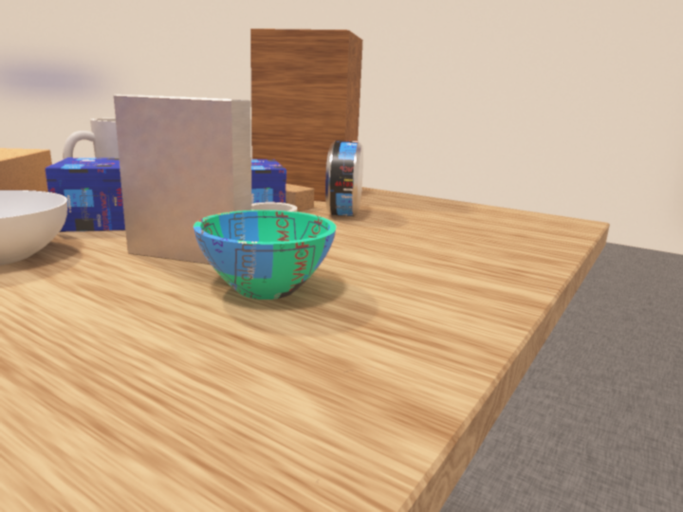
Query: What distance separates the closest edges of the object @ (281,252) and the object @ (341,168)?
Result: 164 mm
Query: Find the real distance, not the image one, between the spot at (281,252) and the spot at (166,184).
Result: 142 mm
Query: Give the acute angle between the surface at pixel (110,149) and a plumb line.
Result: 2°
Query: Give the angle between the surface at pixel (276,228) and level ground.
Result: 68°
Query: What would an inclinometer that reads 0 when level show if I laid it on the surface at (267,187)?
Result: 90°
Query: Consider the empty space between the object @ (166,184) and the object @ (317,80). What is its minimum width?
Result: 251 mm
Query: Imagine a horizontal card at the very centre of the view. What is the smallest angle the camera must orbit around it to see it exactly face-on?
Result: 73°
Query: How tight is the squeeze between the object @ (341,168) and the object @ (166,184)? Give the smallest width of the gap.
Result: 149 mm
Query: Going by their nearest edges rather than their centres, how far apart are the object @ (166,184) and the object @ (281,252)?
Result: 4 mm
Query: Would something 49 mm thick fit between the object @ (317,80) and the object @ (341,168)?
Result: no
